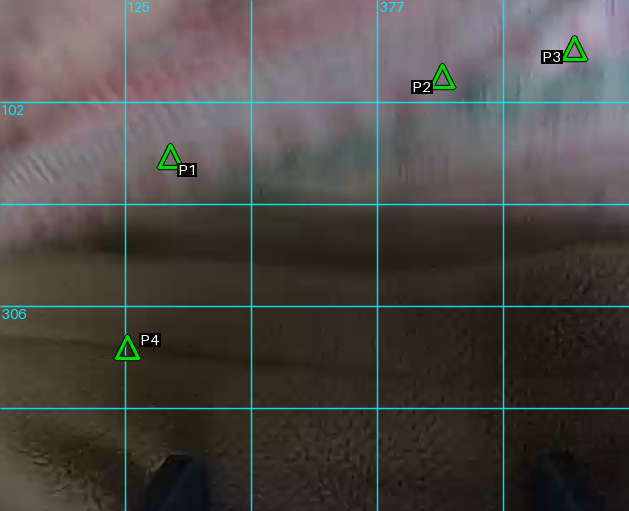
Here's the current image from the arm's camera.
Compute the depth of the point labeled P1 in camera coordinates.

275 mm.

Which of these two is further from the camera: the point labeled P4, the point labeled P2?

The point labeled P2.

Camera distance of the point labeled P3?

205 mm.

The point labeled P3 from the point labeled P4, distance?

214 mm.

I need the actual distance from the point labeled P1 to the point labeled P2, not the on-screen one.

142 mm.

